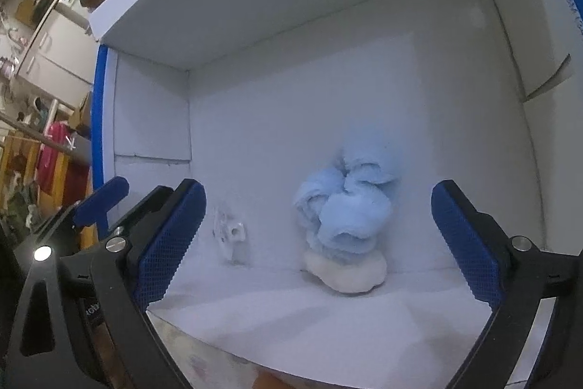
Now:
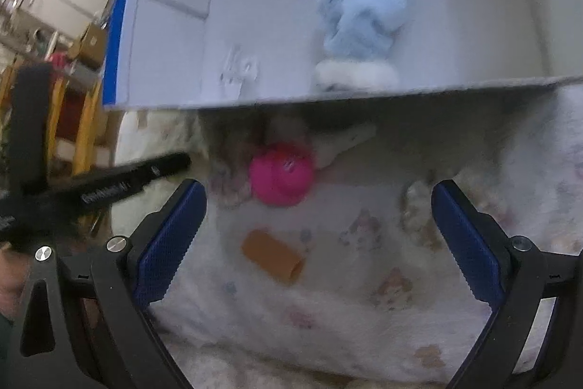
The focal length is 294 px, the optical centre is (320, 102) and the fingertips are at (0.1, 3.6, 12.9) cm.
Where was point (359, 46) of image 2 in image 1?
[342, 255]
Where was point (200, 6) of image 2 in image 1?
[181, 154]
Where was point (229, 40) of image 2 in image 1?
[216, 196]
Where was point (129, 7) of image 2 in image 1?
[107, 168]
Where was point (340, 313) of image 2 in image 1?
out of view
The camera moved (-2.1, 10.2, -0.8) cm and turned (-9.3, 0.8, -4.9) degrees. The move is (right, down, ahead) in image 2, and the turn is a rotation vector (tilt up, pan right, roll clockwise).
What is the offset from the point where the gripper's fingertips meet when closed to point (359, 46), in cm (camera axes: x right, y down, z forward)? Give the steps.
Match in image 1: (342, 255)
Lens distortion: too large to triangulate
Depth by eye ≈ 18.5 cm
Right of the camera = (x - centre x) * depth / focal length = (359 - 320) * 18.5 / 294 = 2.5 cm
Down from the camera = (y - centre y) * depth / focal length = (46 - 102) * 18.5 / 294 = -3.5 cm
Offset = (right, down, depth) - fingertips = (2.5, -3.5, 18.5) - (0.1, 3.6, 12.9) = (2.4, -7.1, 5.6) cm
Is that point where the fingertips would close? no
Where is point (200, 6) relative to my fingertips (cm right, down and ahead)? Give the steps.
Match in image 1: (181, 154)
Lens distortion: too large to triangulate
Depth by eye ≈ 30.3 cm
Right of the camera ≈ -13.7 cm
Down from the camera ≈ -10.9 cm
Offset = (right, down, depth) - fingertips = (-13.7, -10.9, 30.3) - (0.1, 3.6, 12.9) = (-13.8, -14.5, 17.4) cm
Is that point where the fingertips would close? no
